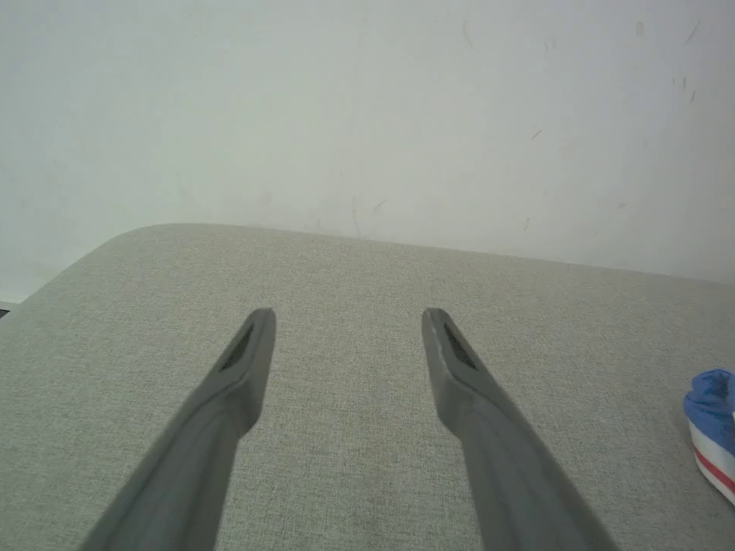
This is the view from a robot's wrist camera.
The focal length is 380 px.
* **the spot at pixel (3, 187)-the spot at pixel (364, 82) closer to camera:** the spot at pixel (364, 82)
* **the spot at pixel (714, 435) depth estimate:** 202 millimetres
* **the spot at pixel (613, 327) camera range:** 308 millimetres
* **camera range to the spot at pixel (56, 233):** 676 millimetres
* **depth of the spot at pixel (622, 399):** 247 millimetres
